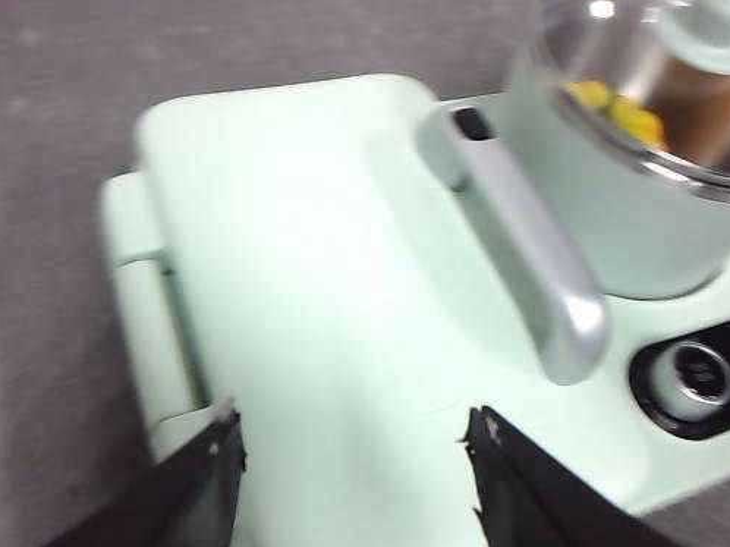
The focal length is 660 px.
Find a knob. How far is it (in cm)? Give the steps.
Pixel: (691, 379)
Opposite edges: (662, 409), (718, 353)
Size in the image = √((718 − 662)² + (409 − 353)²) = 79 px
True size ≈ 3.9 cm
Distance from the camera = focal length × true size / size in the image = 660 × 3.9 / 79 = 32.6 cm
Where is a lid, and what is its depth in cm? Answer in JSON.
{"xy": [710, 100], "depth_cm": 37.4}
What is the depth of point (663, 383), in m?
0.315
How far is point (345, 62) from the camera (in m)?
0.519
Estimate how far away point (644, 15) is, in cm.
37.2
